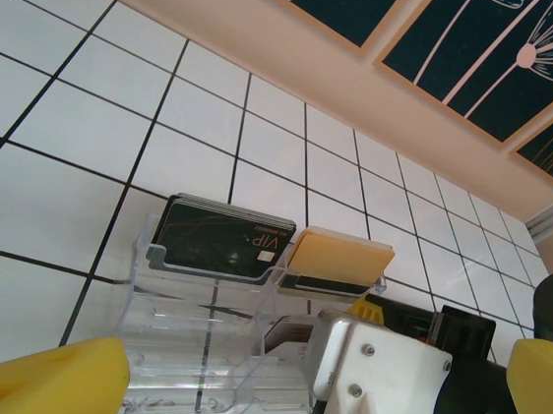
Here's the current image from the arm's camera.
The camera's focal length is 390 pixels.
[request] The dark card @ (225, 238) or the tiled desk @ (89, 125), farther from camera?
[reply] The tiled desk
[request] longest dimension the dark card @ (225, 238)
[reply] About 8.6 centimetres
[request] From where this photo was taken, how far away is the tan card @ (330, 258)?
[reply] About 29.9 centimetres
